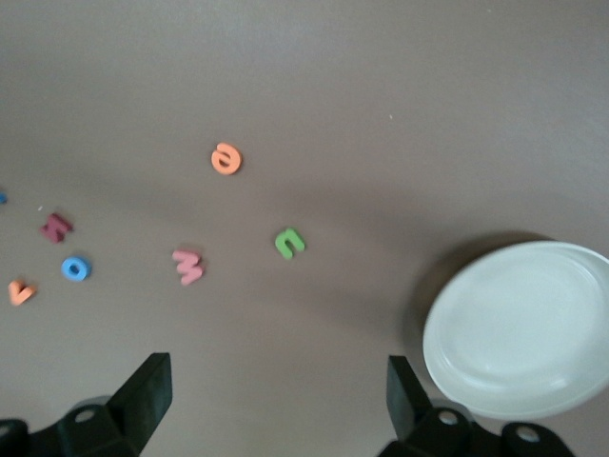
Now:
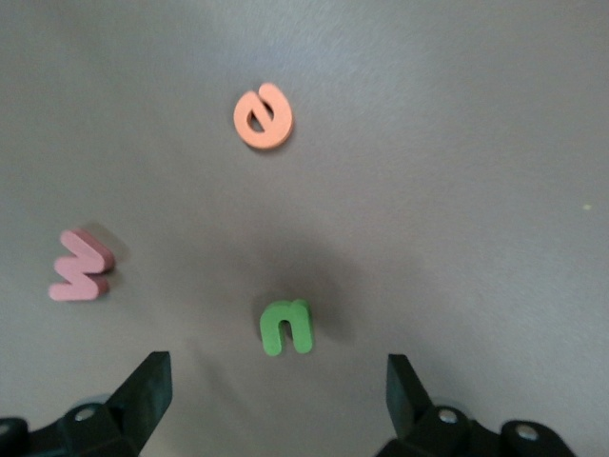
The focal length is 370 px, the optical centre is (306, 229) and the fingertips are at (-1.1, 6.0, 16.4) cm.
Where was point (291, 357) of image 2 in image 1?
[299, 254]
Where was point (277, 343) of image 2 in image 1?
[288, 251]
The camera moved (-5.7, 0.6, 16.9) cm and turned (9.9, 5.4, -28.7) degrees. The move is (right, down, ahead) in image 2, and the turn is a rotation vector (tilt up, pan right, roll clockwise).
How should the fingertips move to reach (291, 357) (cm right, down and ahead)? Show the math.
In image 1: (299, 254)
Lens distortion: small
Corrected for the turn = (299, 254) rotated by (-9.9, -5.4, 28.7) degrees = (237, 302)
Shift in y = 302 - 357 = -55 px
Pixels from centre = 302 - 229 = 73 px
Depth = (focal length · move down - pixels from centre · move ahead) / shift = (370 · 0.6 - 73 · 16.9) / (-55) = (222 - 1233.7) / (-55) = -1011.7 / (-55) = 18.4 cm
Right of the camera = (x - centre x) · depth / focal length = (291 - 306) · 18.4 / 370 = -0.7 cm
Down from the camera = (y - centre y) · depth / focal length = (357 - 229) · 18.4 / 370 = 6.4 cm
Offset = (right, down, depth) - fingertips = (-0.7, 6.4, 18.4) - (-1.1, 6.0, 16.4) = (0.4, 0.4, 2.0) cm
Would the fingertips close on that exact spot? no
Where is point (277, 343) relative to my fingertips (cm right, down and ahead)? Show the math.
In image 1: (288, 251)
Lens distortion: small
Corrected for the turn = (288, 251) rotated by (-9.9, -5.4, 28.7) degrees = (229, 294)
Shift in y = 294 - 343 = -49 px
Pixels from centre = 294 - 229 = 65 px
Depth = (focal length · move down - pixels from centre · move ahead) / shift = (370 · 0.6 - 65 · 16.9) / (-49) = (222 - 1098.5) / (-49) = -876.5 / (-49) = 17.9 cm
Right of the camera = (x - centre x) · depth / focal length = (277 - 306) · 17.9 / 370 = -1.4 cm
Down from the camera = (y - centre y) · depth / focal length = (343 - 229) · 17.9 / 370 = 5.5 cm
Offset = (right, down, depth) - fingertips = (-1.4, 5.5, 17.9) - (-1.1, 6.0, 16.4) = (-0.3, -0.5, 1.5) cm
Would the fingertips close on that exact spot? no
